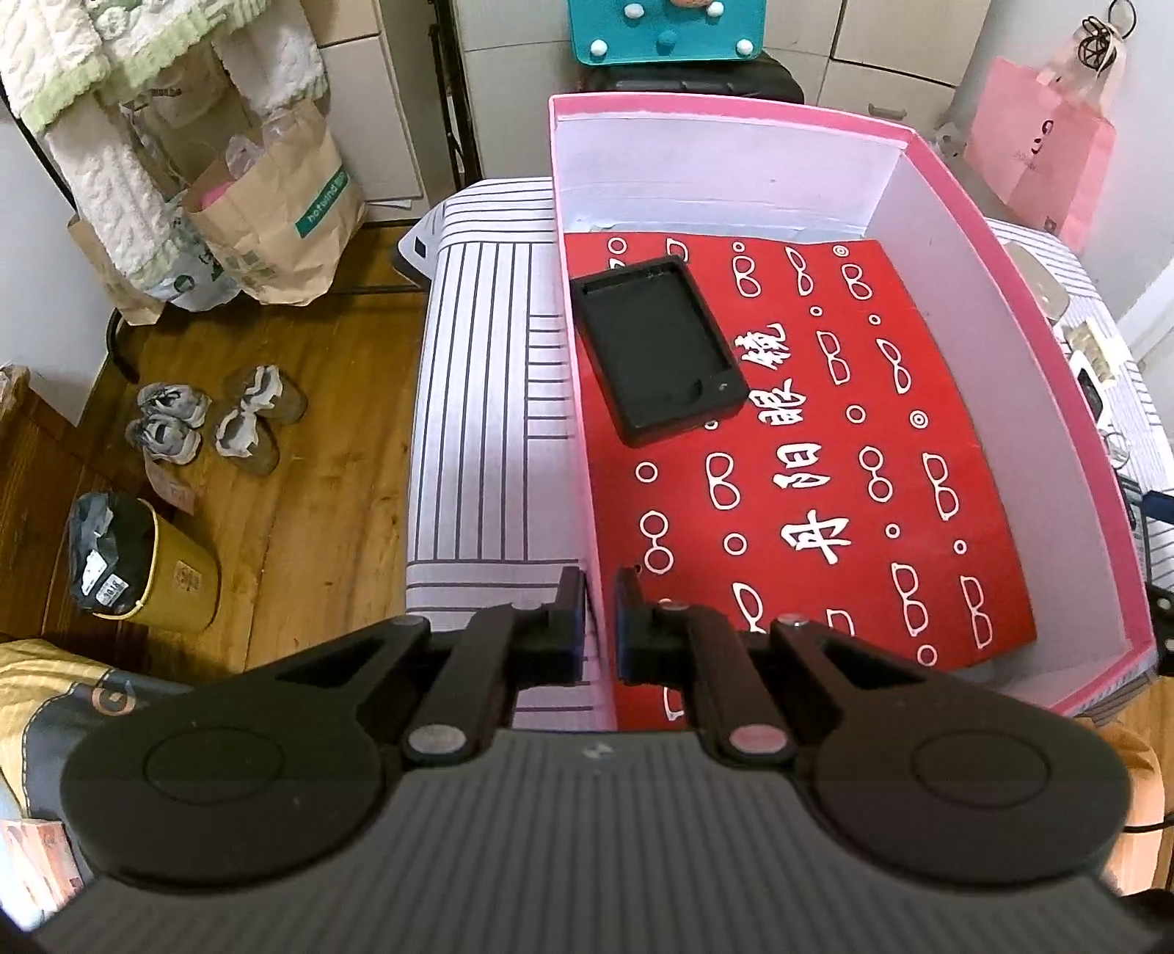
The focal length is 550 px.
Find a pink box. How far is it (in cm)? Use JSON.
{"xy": [1017, 309], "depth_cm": 18.9}
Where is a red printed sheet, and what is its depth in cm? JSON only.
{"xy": [844, 478], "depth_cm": 23.0}
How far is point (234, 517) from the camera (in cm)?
91.8
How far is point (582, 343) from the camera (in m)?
0.268
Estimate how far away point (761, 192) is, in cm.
28.0
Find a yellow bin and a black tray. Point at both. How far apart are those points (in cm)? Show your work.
Yellow bin: pixel (140, 566), depth ≈ 62.3 cm
Black tray: pixel (657, 353), depth ≈ 25.7 cm
Offset in the image plane ≈ 76.7 cm
Depth offset = 62.3 - 25.7 = 36.6 cm
Total distance = sqrt(offset in the image plane^2 + depth offset^2) = sqrt(76.7^2 + 36.6^2) = 85.0 cm
